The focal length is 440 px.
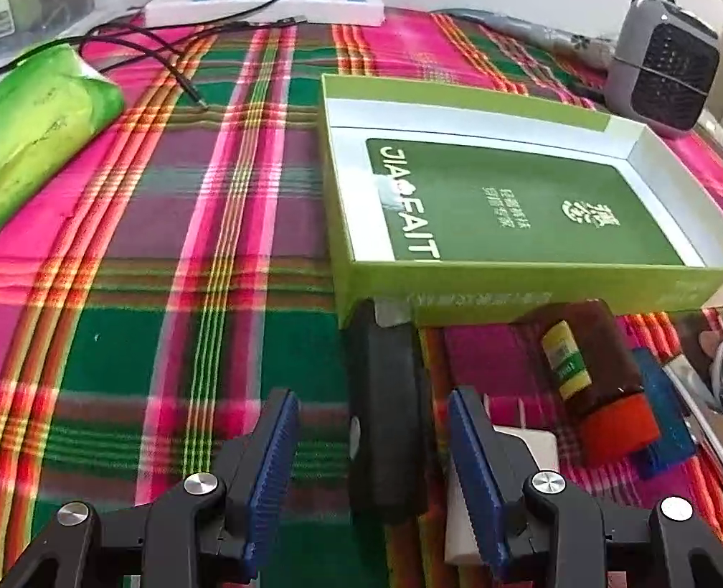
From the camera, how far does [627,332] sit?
0.583 feet

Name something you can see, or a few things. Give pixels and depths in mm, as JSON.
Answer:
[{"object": "black block", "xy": [386, 414], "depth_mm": 115}]

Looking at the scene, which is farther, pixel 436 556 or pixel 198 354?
pixel 198 354

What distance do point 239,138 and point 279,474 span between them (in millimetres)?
195

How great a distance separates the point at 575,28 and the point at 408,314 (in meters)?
0.612

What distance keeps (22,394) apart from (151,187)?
0.119 metres

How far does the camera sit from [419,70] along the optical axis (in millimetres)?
313

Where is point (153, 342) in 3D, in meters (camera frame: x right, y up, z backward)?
(-0.075, -0.018, -0.147)

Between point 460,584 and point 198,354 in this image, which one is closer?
point 460,584

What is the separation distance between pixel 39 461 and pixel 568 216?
26.7cm

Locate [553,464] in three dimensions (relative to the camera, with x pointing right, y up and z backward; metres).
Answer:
(0.057, -0.051, -0.117)

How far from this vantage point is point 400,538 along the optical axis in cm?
11.6

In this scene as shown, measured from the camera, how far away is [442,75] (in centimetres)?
31.6

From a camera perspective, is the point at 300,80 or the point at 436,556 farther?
the point at 300,80

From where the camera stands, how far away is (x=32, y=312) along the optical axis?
144mm

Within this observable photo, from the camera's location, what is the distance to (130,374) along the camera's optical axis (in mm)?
137

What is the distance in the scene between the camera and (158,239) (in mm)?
178

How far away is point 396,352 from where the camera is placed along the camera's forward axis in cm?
12.8
